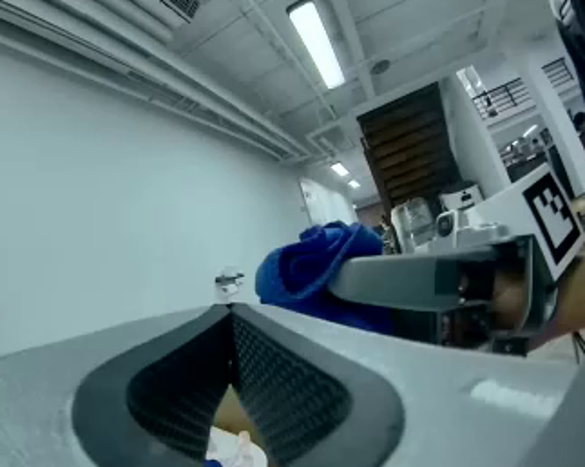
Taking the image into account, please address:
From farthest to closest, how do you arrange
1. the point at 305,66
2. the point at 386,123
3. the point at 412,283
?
the point at 386,123, the point at 305,66, the point at 412,283

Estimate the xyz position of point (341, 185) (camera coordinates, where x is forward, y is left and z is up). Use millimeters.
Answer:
(5251, -947, 893)

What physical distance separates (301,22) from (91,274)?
2.010m

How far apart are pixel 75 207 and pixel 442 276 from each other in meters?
1.588

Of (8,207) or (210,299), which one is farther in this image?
(210,299)

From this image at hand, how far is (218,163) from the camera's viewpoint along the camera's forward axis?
259.8cm

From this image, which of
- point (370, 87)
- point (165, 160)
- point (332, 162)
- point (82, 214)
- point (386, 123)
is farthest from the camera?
point (332, 162)

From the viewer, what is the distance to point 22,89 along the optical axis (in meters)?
0.882

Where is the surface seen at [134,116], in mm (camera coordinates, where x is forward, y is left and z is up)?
(1675, 1160, 847)

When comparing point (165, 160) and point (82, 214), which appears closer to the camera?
point (82, 214)

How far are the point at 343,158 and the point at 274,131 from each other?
7.108 ft

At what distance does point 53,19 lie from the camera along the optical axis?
2.517ft

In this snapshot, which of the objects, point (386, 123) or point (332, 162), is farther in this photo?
point (332, 162)

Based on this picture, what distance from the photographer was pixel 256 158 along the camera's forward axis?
11.527 feet

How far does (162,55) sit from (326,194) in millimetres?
4202

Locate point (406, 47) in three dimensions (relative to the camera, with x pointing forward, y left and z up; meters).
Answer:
(2.594, -1.379, 1.970)

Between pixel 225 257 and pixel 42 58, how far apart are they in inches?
78.58

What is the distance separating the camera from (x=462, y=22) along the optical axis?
2388 mm

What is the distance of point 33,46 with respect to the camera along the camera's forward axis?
871 millimetres

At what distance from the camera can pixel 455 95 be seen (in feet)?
10.625

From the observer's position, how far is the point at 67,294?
3.453 feet

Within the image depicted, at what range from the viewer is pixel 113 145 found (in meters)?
1.457

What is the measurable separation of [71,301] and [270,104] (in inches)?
112.08
